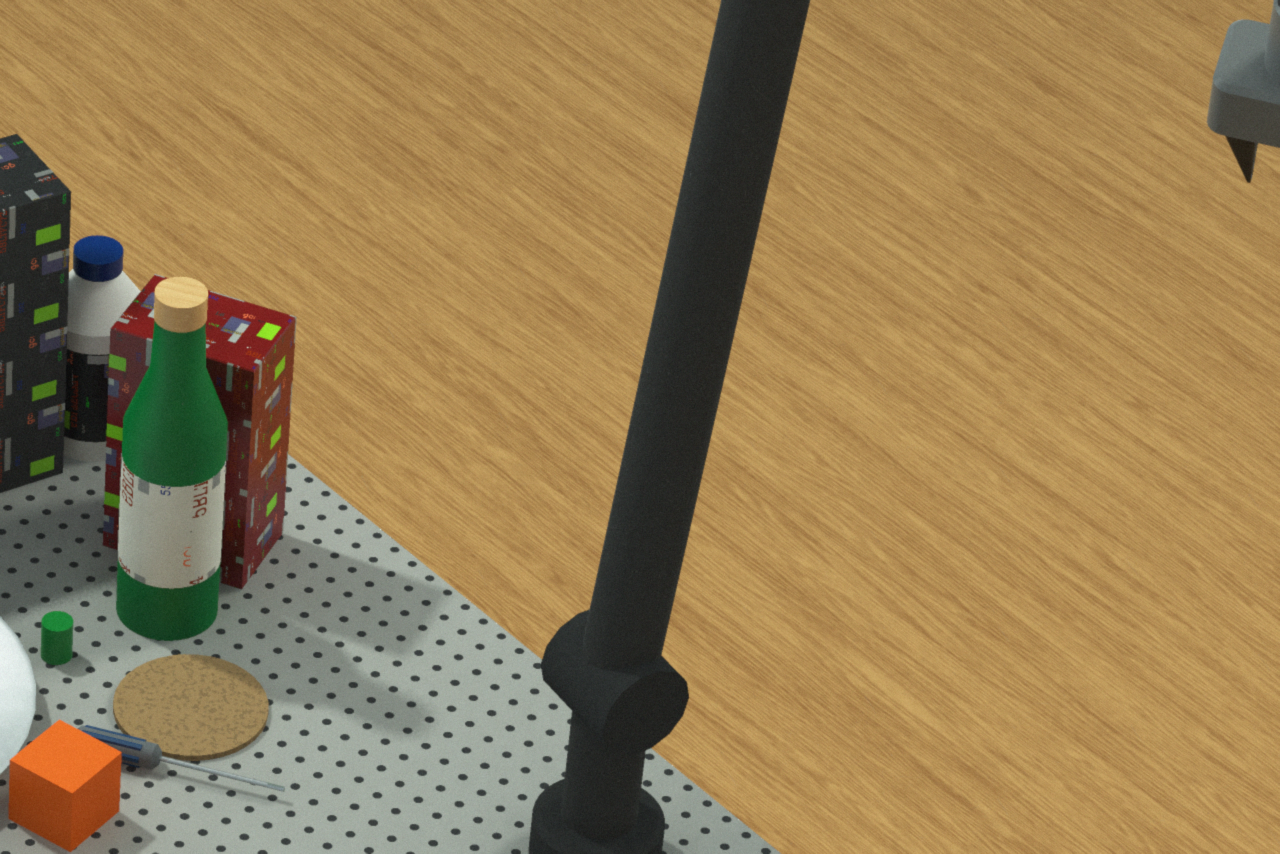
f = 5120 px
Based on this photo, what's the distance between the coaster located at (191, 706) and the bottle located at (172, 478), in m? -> 0.13 metres
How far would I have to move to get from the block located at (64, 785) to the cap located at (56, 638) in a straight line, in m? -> 0.16 metres
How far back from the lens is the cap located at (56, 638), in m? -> 2.96 metres
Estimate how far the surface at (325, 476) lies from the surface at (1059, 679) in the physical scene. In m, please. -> 0.68 metres
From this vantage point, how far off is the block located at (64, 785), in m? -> 2.82 metres
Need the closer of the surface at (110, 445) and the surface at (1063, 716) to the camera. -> the surface at (110, 445)
